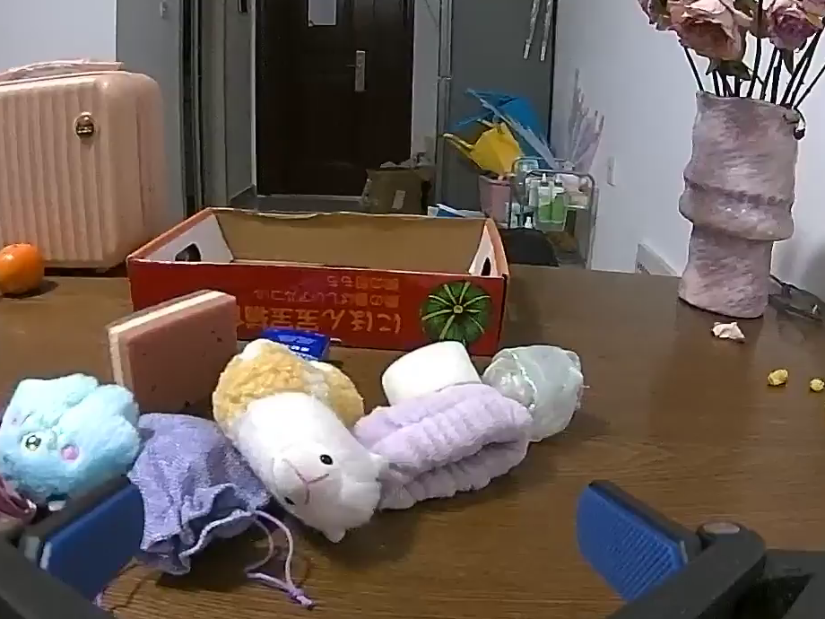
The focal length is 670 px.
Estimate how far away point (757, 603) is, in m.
0.076
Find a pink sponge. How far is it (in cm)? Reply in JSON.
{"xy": [178, 350], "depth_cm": 44.3}
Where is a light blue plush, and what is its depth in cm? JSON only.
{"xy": [66, 435], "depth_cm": 33.3}
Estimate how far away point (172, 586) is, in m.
0.295
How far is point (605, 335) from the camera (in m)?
0.605
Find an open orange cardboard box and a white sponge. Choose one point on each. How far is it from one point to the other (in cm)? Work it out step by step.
Open orange cardboard box: at (317, 274), depth ≈ 54.0 cm
White sponge: at (429, 372), depth ≈ 40.6 cm
Difference across the image ≈ 10.5 cm
Depth difference = 54.0 − 40.6 = 13.4 cm
Straight-line distance = √(difference across the image² + depth difference²) = √(10.5² + 13.4²) = 17.0 cm
